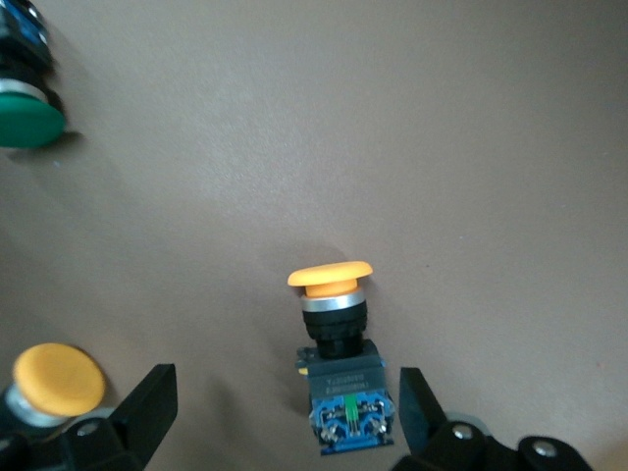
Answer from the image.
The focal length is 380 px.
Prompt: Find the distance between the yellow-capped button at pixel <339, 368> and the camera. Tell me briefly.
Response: Approximately 0.163 m.

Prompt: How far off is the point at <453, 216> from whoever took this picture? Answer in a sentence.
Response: It's 0.196 m away.

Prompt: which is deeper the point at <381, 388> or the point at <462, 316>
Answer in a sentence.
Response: The point at <462, 316> is the farther one.

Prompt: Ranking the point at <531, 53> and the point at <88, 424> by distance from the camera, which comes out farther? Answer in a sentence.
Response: It's the point at <531, 53>.

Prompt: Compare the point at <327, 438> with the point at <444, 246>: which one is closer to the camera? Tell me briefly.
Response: The point at <327, 438>, by the look of it.

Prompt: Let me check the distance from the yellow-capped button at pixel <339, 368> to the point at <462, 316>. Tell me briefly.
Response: Close to 0.073 m.

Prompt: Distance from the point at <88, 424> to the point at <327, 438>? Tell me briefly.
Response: Straight line: 0.094 m.

